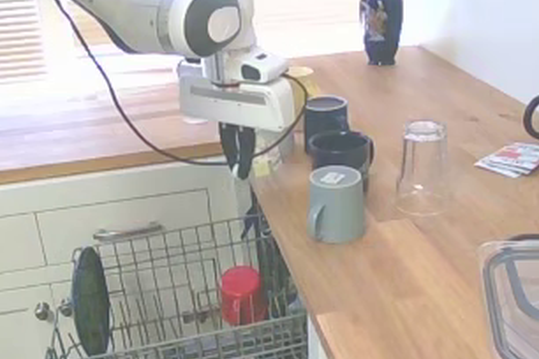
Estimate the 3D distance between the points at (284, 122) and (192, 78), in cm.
17.0
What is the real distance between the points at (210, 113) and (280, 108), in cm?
13.6
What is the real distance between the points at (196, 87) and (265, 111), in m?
0.131
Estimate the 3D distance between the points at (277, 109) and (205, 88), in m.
0.137
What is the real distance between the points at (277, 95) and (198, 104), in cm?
15.7
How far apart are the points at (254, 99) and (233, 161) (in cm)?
12.7
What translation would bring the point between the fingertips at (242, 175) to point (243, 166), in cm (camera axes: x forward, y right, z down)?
-2.4, 0.4, -1.4
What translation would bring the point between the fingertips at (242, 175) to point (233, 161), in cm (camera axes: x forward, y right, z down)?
-1.6, -1.3, -2.3
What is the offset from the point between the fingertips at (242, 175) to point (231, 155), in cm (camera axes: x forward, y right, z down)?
-1.9, -1.6, -3.1
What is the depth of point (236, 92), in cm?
104.4
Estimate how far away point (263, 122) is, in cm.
103.5
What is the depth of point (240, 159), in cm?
110.0
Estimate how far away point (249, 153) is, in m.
1.101
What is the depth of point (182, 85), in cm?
109.5
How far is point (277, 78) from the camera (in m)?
1.019
